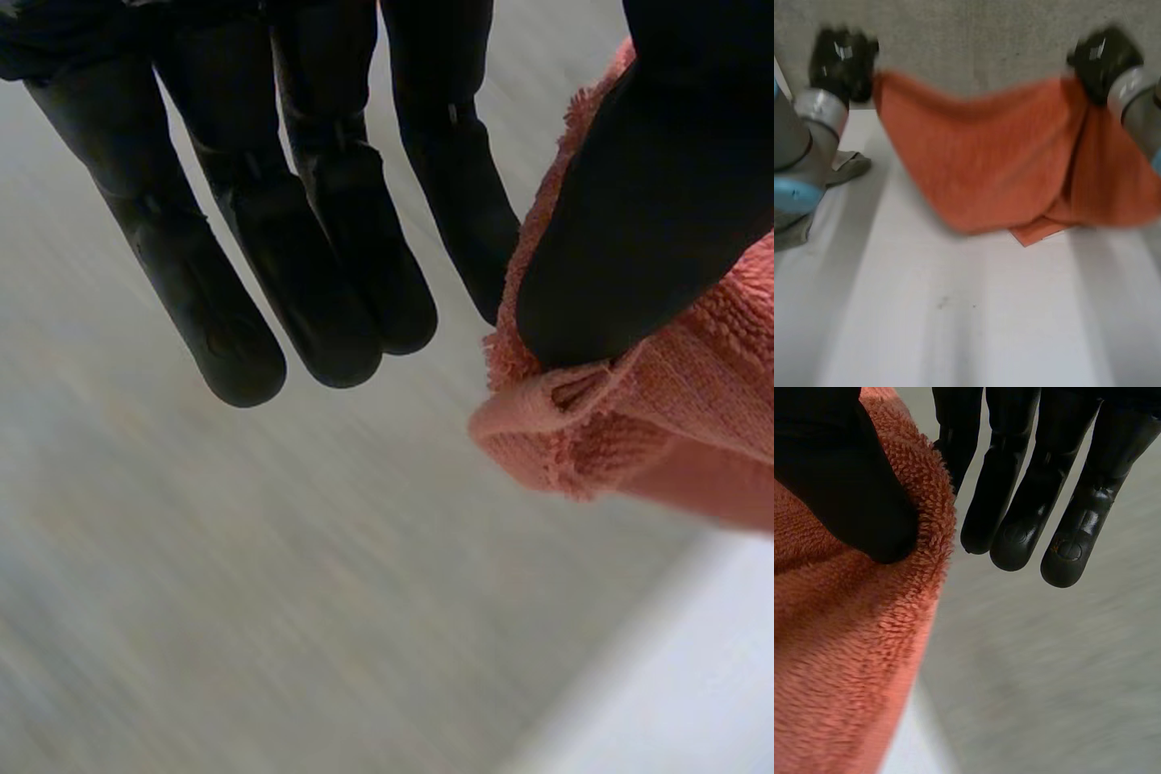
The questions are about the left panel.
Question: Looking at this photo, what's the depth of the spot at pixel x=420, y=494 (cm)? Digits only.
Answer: 53.3

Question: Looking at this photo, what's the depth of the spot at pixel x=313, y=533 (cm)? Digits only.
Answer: 52.2

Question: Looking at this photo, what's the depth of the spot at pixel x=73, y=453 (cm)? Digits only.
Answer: 51.4

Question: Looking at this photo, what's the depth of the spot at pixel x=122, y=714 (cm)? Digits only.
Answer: 49.5

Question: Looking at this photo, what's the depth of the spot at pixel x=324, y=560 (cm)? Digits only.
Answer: 52.0

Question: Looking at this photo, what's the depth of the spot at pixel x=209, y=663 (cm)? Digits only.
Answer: 50.4

